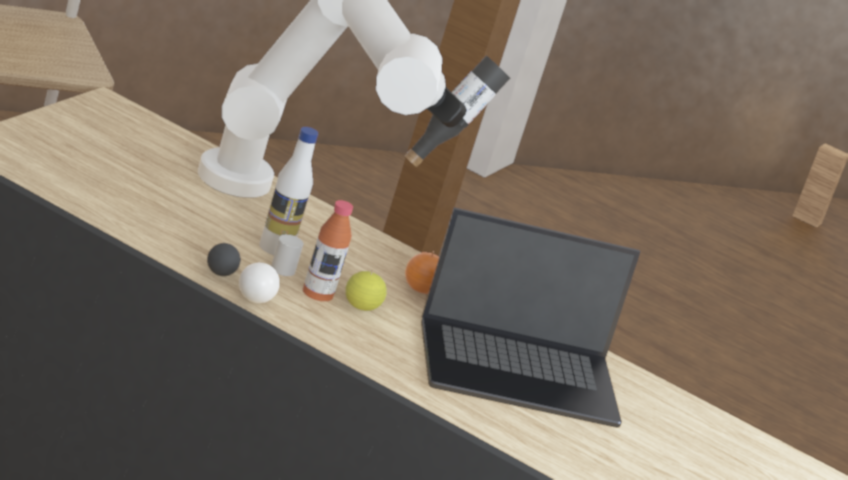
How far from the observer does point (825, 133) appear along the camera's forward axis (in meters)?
7.53

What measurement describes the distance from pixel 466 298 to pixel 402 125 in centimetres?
298.8

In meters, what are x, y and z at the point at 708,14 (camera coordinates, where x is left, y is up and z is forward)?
(-0.859, 0.681, 7.146)

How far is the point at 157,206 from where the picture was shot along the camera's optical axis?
13.593 feet

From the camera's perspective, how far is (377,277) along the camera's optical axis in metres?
4.00

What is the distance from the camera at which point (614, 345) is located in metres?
6.29

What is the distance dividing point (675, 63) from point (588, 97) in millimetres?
291

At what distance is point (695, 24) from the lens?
7149 millimetres

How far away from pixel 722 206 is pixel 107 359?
3.94m

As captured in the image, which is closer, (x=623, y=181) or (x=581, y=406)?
(x=581, y=406)

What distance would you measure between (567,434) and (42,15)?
261.0 cm

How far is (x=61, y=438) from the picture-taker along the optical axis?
377.8 cm

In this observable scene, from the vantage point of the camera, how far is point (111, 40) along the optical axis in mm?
6514

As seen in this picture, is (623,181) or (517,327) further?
(623,181)

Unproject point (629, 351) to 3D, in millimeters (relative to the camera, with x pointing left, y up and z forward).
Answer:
(-545, -296, 6283)

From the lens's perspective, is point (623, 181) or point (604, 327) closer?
point (604, 327)

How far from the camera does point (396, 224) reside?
19.325ft
